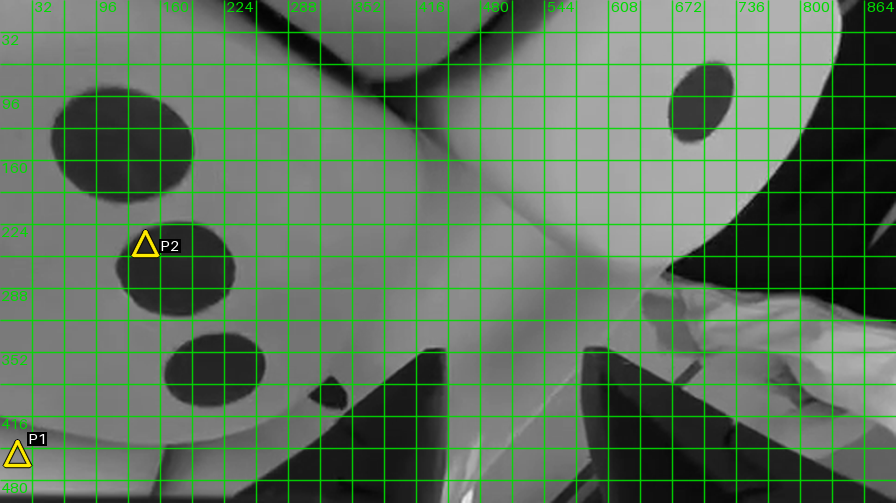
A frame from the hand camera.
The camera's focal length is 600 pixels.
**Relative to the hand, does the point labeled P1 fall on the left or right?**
Relative to the end effector, the point labeled P1 falls on the left.

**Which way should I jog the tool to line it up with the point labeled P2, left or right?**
Relative to the end effector, the point labeled P2 falls on the left.

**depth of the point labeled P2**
The distance from the camera to the point labeled P2 is 9.1 cm.

